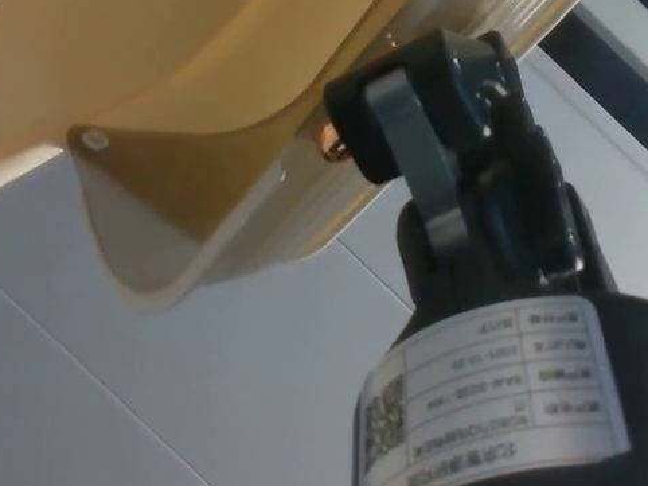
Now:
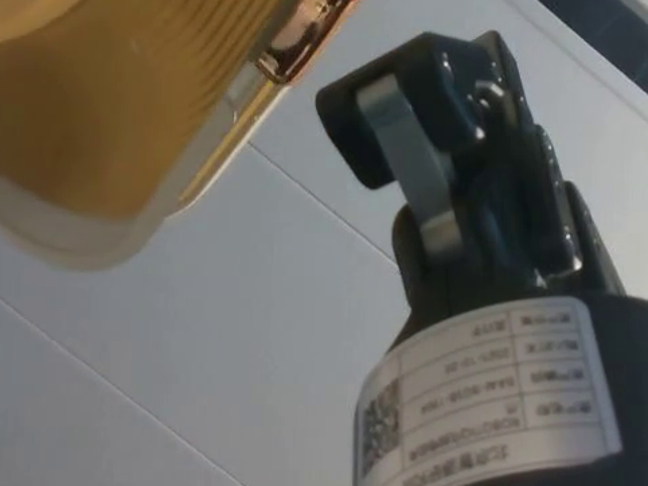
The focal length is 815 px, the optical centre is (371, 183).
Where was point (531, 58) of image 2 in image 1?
[570, 138]
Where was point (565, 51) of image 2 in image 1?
[603, 134]
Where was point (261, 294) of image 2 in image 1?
[295, 343]
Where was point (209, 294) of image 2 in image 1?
[245, 339]
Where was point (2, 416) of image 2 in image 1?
[36, 443]
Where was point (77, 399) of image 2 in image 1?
[109, 432]
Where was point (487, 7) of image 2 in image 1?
[531, 87]
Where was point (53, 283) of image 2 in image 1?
[98, 317]
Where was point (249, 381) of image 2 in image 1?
[276, 429]
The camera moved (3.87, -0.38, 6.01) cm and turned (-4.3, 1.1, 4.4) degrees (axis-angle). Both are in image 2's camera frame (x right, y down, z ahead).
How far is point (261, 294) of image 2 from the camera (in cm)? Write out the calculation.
Match in image 1: (295, 343)
Lens distortion: small
Without the rotation = (295, 343) rotated by (4.3, -1.1, -4.4) degrees = (290, 286)
Disparity in x = 290 - 261 = 29 px
Pixels from centre = 290 - 371 = -81 px
Depth = (focal length × move right - pixels from centre × move ahead) / disparity = (815 × 3.87 - (-81) × 6.01) / 29 = (3154.05 - (-486.81)) / 29 = 3640.86 / 29 = 125.5 cm
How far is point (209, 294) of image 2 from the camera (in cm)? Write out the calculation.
Match in image 1: (245, 339)
Lens distortion: small
Without the rotation = (245, 339) rotated by (4.3, -1.1, -4.4) degrees = (240, 286)
Disparity in x = 240 - 209 = 31 px
Pixels from centre = 240 - 371 = -131 px
Depth = (focal length × move right - pixels from centre × move ahead) / disparity = (815 × 3.87 - (-131) × 6.01) / 31 = (3154.05 - (-787.31)) / 31 = 3941.36 / 31 = 127.1 cm
